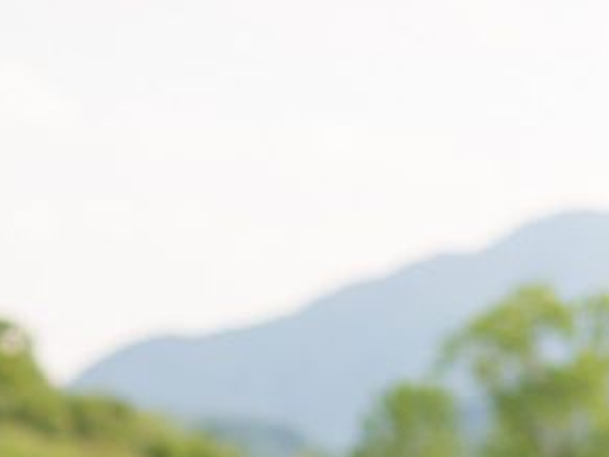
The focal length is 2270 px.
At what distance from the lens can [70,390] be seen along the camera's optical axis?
47.8 meters

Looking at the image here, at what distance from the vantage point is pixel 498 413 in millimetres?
58804

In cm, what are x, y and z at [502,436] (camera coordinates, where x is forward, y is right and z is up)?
(5841, 512, -540)

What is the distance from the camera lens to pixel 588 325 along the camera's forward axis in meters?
58.7

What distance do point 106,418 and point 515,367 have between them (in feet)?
48.8

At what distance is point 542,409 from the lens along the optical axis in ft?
188

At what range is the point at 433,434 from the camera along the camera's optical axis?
2520 inches

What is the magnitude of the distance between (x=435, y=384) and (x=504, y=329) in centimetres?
708

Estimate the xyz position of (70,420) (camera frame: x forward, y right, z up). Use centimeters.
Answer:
(4542, -467, -383)

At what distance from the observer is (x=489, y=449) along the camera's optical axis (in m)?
58.4

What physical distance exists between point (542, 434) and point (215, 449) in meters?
16.0

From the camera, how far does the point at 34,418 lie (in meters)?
45.0

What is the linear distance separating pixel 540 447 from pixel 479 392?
2.26 m

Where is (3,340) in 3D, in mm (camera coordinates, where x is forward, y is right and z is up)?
(51694, -6836, -2539)

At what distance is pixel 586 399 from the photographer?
186ft

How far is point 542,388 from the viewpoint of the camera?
57320mm
